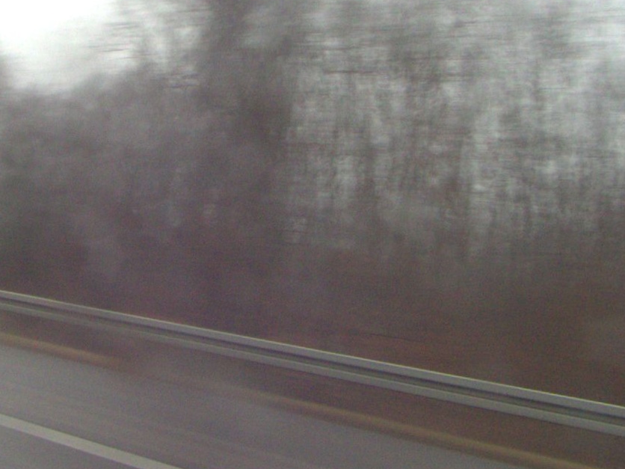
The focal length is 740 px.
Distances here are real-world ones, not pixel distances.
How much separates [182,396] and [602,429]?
15.1 ft

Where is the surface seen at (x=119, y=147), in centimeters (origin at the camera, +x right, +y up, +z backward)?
(-705, 309, -2639)

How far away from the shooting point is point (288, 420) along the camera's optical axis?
28.3 feet

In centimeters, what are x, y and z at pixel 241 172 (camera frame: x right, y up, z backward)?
(-259, 216, -2663)

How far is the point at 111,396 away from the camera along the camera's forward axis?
8028 mm

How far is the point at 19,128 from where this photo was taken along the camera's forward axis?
2332cm

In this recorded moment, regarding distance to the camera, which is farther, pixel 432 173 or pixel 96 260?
pixel 432 173

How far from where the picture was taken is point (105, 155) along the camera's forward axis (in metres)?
25.6

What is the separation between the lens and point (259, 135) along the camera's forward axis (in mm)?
27157

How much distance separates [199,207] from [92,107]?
524 centimetres

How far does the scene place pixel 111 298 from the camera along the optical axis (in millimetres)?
25010

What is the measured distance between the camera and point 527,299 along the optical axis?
21000 millimetres

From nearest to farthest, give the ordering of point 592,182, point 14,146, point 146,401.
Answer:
point 146,401, point 14,146, point 592,182

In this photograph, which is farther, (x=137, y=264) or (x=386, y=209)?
(x=137, y=264)

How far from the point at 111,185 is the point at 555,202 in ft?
56.0

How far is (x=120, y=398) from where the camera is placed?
26.6 ft

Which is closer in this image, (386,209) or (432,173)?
(386,209)

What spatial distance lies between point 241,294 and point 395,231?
18.1ft

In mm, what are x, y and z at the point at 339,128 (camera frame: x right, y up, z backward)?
(684, 3052, -22767)

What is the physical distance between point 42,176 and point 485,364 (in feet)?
48.2

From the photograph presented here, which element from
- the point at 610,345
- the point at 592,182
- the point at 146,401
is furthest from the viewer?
the point at 592,182

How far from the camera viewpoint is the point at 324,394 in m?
22.6

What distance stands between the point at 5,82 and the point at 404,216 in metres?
13.6
